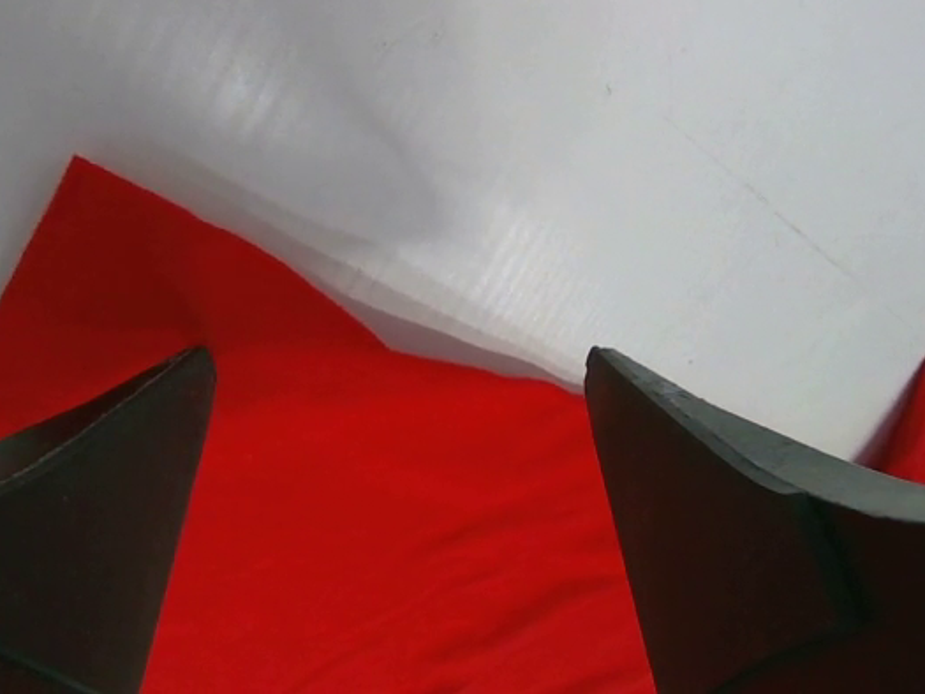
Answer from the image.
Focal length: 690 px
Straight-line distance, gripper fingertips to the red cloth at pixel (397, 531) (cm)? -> Around 8.2 cm
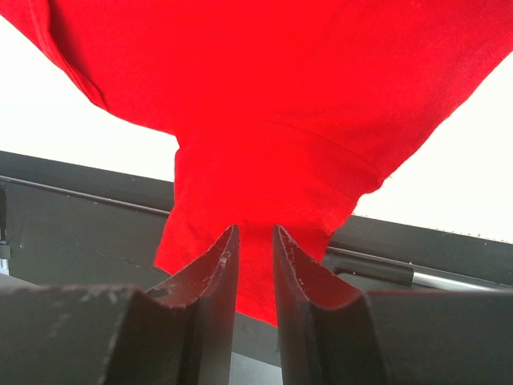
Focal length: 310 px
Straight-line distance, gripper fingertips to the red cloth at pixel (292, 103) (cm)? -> Around 15.2 cm
